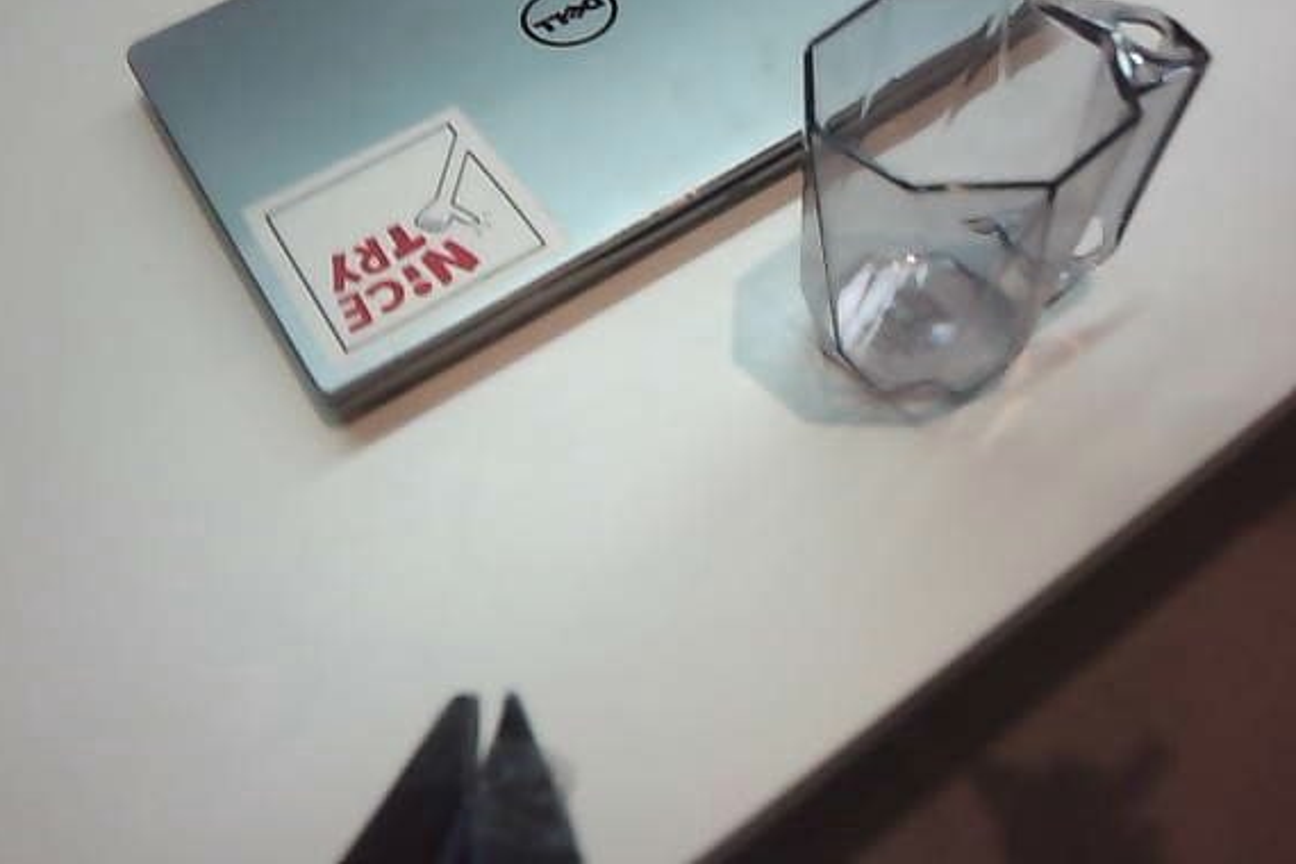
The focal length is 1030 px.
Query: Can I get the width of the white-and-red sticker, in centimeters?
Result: 8 cm.
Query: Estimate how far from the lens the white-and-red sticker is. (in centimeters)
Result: 37 cm.
